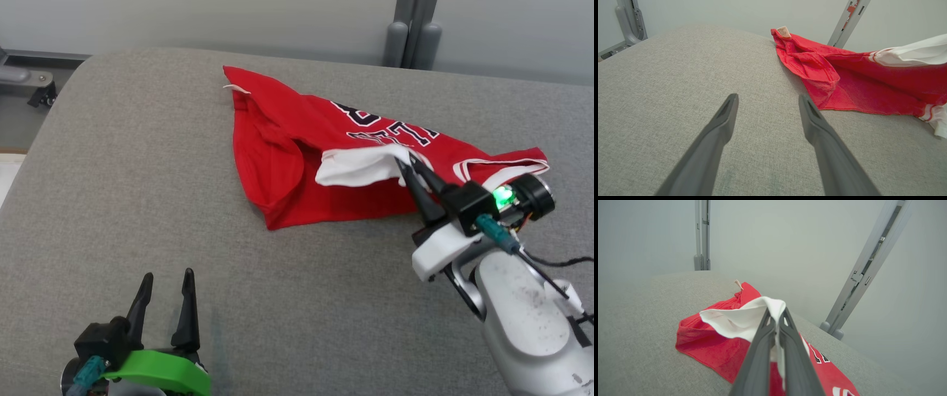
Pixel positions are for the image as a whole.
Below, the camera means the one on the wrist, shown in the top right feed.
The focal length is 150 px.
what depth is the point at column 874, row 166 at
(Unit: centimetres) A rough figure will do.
20
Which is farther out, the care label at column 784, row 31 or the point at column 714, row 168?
care label at column 784, row 31
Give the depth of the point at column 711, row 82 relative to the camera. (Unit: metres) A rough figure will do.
0.23
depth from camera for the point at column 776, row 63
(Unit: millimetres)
313
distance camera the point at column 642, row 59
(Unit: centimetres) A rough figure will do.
24
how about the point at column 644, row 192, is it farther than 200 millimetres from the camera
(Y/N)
N
